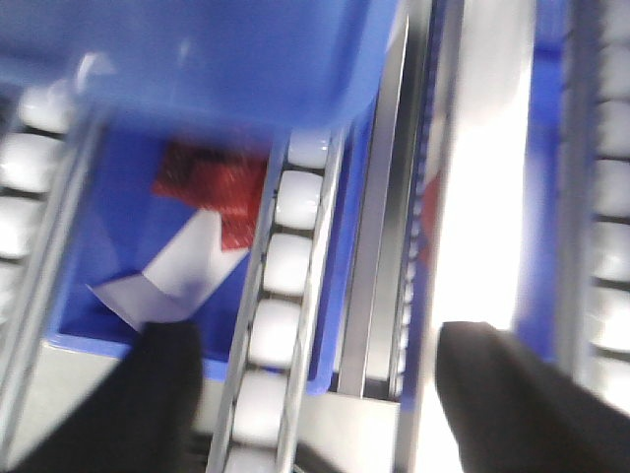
How far off is the surface at 129,34 from whoever took this picture in centimetres? Tell me briefly.

The camera is 20.3 centimeters from the surface at 129,34.

How far off is the surface at 552,428 from whoever took this picture in centimetres? Tell me briefly.

The camera is 7.4 centimeters from the surface at 552,428.

How far off is the surface at 118,382 from whoever took this picture in centimetres? Tell me briefly.

The camera is 8.4 centimeters from the surface at 118,382.

How far off is the surface at 507,119 from whoever took this picture in centimetres? Tell me briefly.

The camera is 24.8 centimeters from the surface at 507,119.

